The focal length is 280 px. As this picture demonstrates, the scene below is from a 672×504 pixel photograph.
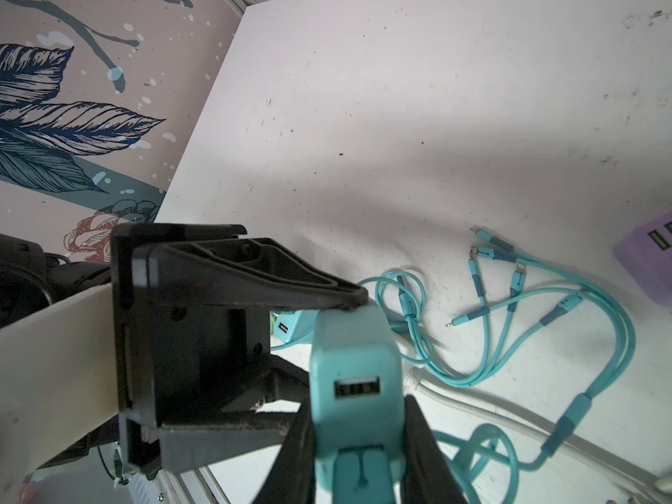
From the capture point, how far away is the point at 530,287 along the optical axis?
0.729ft

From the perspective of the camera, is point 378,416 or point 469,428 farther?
point 469,428

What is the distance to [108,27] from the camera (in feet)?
1.847

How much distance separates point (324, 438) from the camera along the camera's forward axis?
0.077 meters

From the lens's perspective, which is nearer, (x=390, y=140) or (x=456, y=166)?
(x=456, y=166)

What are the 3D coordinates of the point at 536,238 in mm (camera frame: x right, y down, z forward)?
(171, -11, 227)

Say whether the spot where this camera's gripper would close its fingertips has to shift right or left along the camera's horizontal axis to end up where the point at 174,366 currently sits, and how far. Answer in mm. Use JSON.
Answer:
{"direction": "left", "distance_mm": 74}

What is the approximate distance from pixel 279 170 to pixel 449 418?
376 mm

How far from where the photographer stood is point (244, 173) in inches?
19.61

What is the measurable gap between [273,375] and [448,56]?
359 millimetres

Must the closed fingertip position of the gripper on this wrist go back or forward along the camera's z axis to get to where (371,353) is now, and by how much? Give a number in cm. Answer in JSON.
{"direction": "back", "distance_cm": 1.9}

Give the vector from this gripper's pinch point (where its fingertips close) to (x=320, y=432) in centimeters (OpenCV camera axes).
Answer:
(-1.1, -0.4, -1.8)

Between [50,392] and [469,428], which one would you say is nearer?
[50,392]

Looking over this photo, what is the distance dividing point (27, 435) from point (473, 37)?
428 millimetres

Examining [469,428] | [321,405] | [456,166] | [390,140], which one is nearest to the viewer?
[321,405]

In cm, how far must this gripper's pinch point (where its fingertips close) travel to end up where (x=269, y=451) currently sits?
30.5

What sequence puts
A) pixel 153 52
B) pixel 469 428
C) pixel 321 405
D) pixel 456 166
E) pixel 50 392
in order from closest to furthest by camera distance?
pixel 321 405 → pixel 50 392 → pixel 469 428 → pixel 456 166 → pixel 153 52

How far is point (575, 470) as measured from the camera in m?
0.184

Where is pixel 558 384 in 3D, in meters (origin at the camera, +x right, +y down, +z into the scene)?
(0.167, 0.093, 0.199)

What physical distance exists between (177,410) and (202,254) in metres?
0.064

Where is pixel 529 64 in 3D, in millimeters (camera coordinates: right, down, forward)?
(192, -174, 261)

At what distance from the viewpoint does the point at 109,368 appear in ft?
0.410

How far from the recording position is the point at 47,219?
0.591 meters

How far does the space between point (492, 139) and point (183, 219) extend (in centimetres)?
55.3

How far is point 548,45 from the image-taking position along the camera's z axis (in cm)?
25.4

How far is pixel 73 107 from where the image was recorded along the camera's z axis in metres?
0.566

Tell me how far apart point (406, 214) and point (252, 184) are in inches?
11.25
